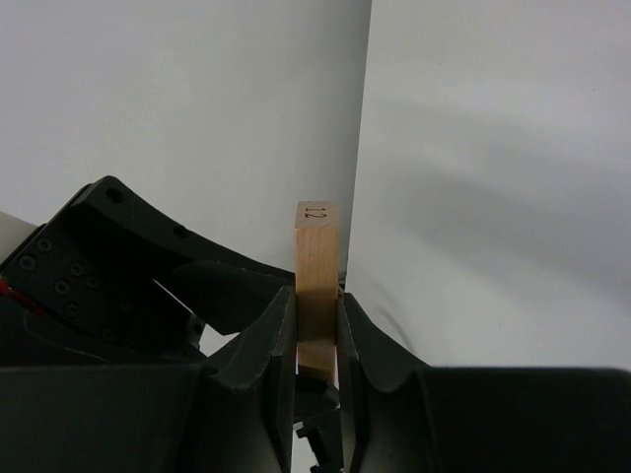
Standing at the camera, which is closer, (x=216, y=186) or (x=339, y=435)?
(x=339, y=435)

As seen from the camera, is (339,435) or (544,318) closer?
(544,318)

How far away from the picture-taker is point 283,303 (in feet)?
0.404

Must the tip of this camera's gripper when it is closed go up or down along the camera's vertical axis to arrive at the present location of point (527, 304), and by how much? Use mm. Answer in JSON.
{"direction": "down", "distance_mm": 37}

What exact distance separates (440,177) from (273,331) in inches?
15.11

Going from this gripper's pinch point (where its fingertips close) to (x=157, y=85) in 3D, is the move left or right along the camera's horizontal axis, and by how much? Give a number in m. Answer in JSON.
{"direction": "left", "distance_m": 0.235}

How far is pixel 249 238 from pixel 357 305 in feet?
1.996

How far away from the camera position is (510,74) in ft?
1.128

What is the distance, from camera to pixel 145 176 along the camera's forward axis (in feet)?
1.954

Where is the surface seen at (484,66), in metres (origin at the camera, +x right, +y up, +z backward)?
(0.155, 0.167, -0.368)

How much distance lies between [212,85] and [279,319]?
56.2 cm

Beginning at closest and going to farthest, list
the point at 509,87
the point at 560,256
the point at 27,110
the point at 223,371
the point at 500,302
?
the point at 223,371 → the point at 560,256 → the point at 509,87 → the point at 500,302 → the point at 27,110

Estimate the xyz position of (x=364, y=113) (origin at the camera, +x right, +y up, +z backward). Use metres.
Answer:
(0.062, 0.189, -0.575)

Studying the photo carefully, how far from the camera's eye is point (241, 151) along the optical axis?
0.639m

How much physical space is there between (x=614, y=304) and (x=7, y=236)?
1.209ft

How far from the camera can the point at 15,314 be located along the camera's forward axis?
121 mm

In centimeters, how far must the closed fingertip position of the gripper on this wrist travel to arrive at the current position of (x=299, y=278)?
2.1

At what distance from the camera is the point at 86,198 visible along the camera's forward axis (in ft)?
0.520

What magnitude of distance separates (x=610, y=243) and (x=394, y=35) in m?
0.354

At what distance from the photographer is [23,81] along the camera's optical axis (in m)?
0.489

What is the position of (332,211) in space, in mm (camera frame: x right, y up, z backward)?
(3, 10, -135)

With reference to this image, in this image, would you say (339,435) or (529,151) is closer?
(529,151)

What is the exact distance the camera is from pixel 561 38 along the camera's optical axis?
11.79 inches

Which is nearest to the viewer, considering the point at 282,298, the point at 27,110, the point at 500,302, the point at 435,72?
the point at 282,298

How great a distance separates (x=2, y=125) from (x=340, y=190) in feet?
1.694

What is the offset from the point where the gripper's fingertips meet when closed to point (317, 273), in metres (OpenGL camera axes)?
(0.001, 0.011, 0.019)

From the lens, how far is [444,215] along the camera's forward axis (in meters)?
0.441
